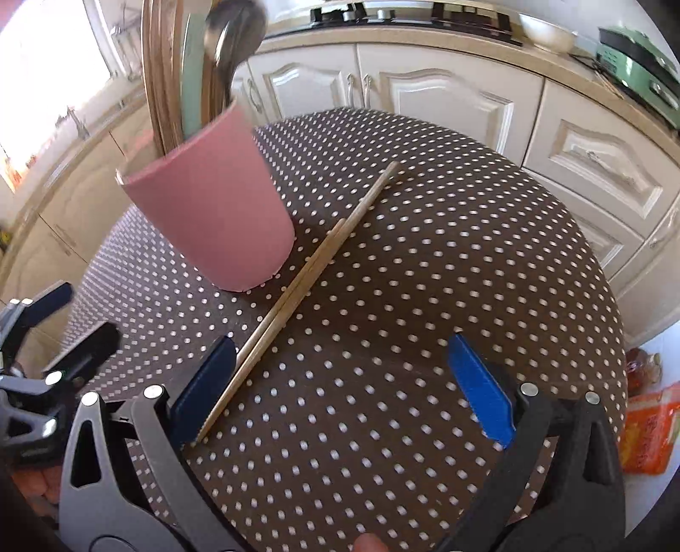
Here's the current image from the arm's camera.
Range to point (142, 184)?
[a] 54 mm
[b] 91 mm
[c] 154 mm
[b]
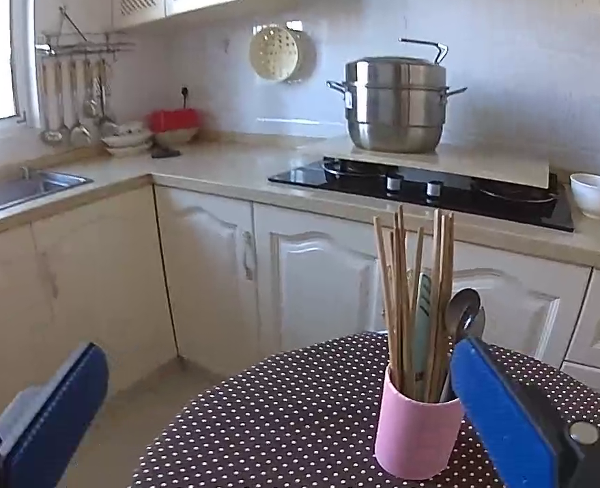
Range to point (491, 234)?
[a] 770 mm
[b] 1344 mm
[a]
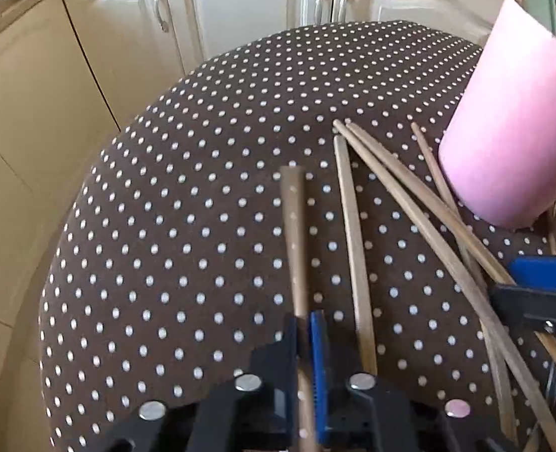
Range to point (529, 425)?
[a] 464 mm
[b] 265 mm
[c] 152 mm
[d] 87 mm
[d]
